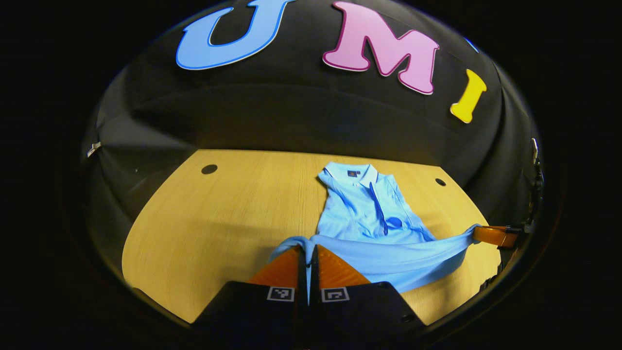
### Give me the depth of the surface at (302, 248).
It's roughly 128 millimetres from the lens.

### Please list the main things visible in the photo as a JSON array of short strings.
["light blue shirt", "wooden table", "black cloth backdrop", "blue letter U", "pink letter M", "yellow letter I", "black and orange gripper with square markers", "orange gripper tip at the right"]

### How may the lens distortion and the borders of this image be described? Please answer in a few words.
Strong fisheye distortion with black borders

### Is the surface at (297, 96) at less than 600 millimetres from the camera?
Yep.

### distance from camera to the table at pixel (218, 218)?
Its depth is about 285 millimetres.

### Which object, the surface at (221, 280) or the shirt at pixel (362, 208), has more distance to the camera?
My answer is the shirt at pixel (362, 208).

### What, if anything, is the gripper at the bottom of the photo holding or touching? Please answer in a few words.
Light blue fabric

